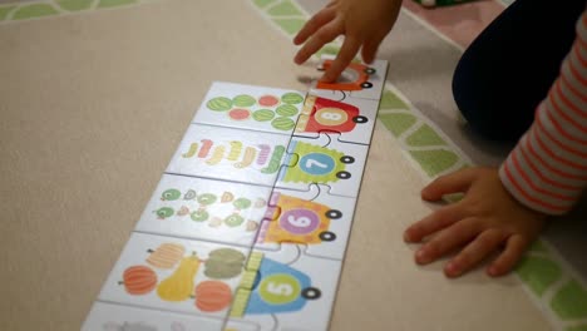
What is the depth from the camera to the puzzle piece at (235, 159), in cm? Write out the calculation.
Opposite edges: (177, 147), (281, 161)
Real size parallel to the image plane ≈ 15.0 cm
Size in the image = √((281 − 177)² + (161 − 147)²) = 105 px
Focal length ≈ 590 px
Distance = focal length × real size / size in the image = 590 × 15.0 / 105 = 84.3 cm
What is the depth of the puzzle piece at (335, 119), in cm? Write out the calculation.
Opposite edges: (300, 114), (374, 124)
Real size parallel to the image plane ≈ 11.5 cm
Size in the image = √((374 − 300)² + (124 − 114)²) = 75 px
Distance = focal length × real size / size in the image = 590 × 11.5 / 75 = 90.5 cm
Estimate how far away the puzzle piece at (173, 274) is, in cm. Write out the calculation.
Opposite edges: (114, 265), (239, 283)
Real size parallel to the image plane ≈ 14.6 cm
Size in the image = √((239 − 114)² + (283 − 265)²) = 126 px
Distance = focal length × real size / size in the image = 590 × 14.6 / 126 = 68.4 cm
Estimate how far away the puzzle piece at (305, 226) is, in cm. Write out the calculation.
Opposite edges: (266, 212), (351, 227)
Real size parallel to the image plane ≈ 10.9 cm
Size in the image = √((351 − 266)² + (227 − 212)²) = 86 px
Distance = focal length × real size / size in the image = 590 × 10.9 / 86 = 74.8 cm
